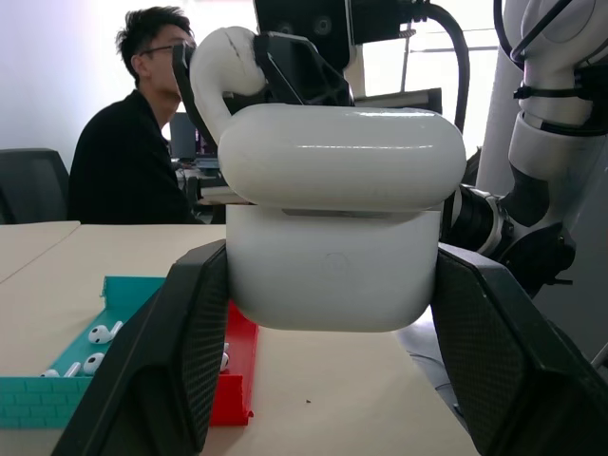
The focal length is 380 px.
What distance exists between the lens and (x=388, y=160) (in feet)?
0.235

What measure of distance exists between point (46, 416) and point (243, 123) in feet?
0.880

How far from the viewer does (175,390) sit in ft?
0.197

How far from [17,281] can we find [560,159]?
625 mm

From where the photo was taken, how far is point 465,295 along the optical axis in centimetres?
7.5

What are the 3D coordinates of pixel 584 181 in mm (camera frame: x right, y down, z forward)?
(222, -38, 292)

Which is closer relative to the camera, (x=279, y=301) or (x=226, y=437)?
(x=279, y=301)

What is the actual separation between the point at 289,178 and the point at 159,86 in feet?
3.271

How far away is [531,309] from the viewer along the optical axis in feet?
0.209

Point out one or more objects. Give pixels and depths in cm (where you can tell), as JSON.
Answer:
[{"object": "white case", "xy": [332, 276], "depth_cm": 8.3}, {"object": "person", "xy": [123, 152]}]

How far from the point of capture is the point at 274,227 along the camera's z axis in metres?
0.083

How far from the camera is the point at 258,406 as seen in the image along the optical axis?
0.289 metres

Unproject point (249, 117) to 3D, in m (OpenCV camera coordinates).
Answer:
(-0.011, -0.022, 0.073)

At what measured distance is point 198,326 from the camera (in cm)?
6.7

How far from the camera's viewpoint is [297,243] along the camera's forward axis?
0.082 meters

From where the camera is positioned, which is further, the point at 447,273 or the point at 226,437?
the point at 226,437

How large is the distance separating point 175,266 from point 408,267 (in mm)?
50

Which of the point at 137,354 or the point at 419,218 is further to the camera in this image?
the point at 419,218
